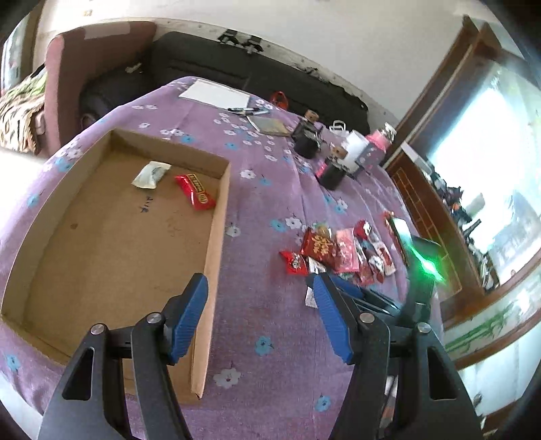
extra depth of the spot at x=250, y=79 over the red bar at x=195, y=191: 38.2 inches
range to the spot at x=191, y=151: 11.1 inches
distance between the shallow cardboard box at x=216, y=220 and the red bar at x=195, y=191: 2.0 inches
est. distance the phone at x=400, y=233 to the notebook at x=270, y=125: 18.0 inches
the white packet at x=150, y=173 depth (from camera): 9.6 inches
the notebook at x=270, y=125 depth estimate: 20.7 inches
real distance the white packet at x=150, y=173 to the spot at x=217, y=115: 11.6 inches
